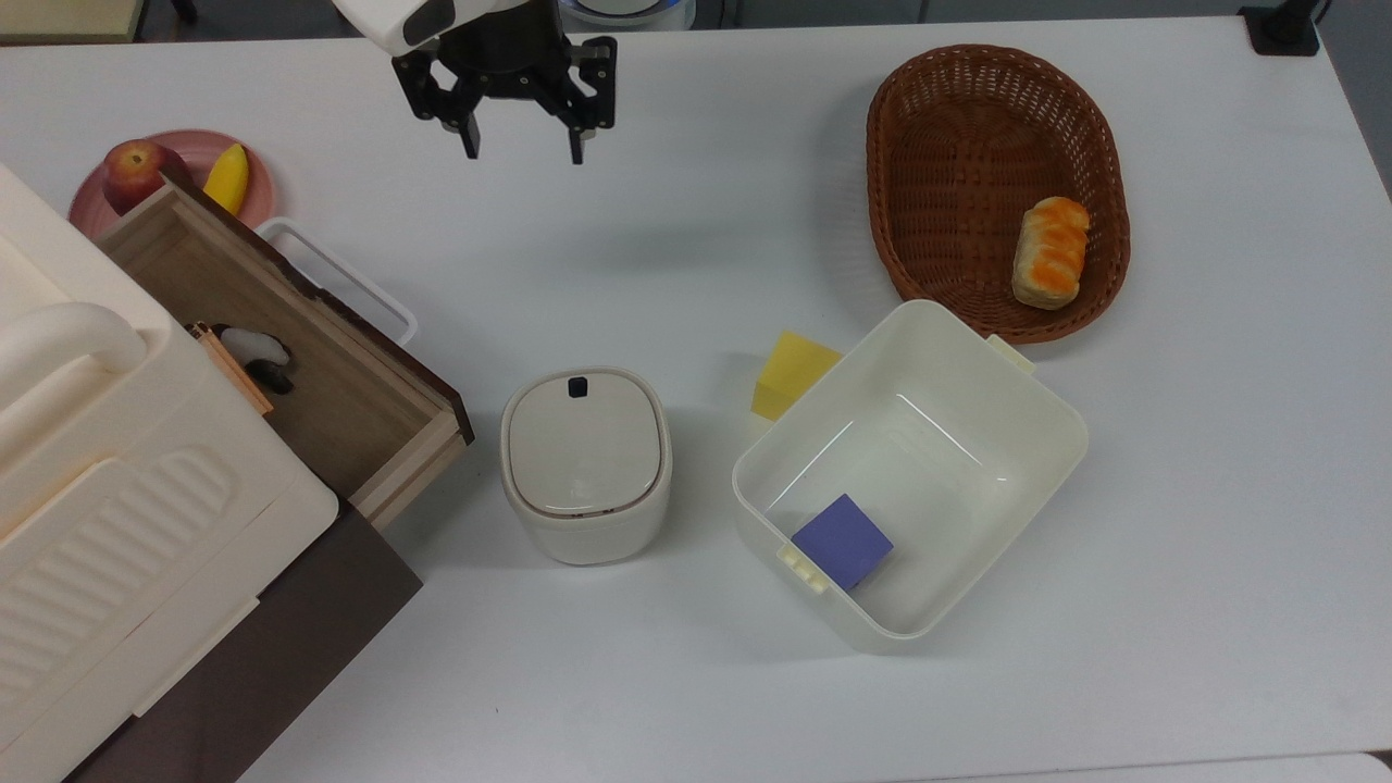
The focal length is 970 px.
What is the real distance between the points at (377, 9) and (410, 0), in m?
0.02
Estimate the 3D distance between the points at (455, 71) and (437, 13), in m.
0.11
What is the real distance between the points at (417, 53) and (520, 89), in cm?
6.8
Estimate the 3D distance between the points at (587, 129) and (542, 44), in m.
0.10
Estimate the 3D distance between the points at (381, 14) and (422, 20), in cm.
2.1
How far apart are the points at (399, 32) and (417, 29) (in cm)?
1.1
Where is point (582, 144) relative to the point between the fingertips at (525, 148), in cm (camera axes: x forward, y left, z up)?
-1.8, -4.3, -0.2
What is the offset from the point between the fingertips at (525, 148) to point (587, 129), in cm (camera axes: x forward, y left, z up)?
-3.4, -4.9, 0.4
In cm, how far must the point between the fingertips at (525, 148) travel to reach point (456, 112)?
6.5
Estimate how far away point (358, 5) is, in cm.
49.6
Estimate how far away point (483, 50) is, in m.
0.56
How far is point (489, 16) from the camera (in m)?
0.54
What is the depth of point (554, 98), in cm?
63.0
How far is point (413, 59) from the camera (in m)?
0.61
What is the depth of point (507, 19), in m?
0.54
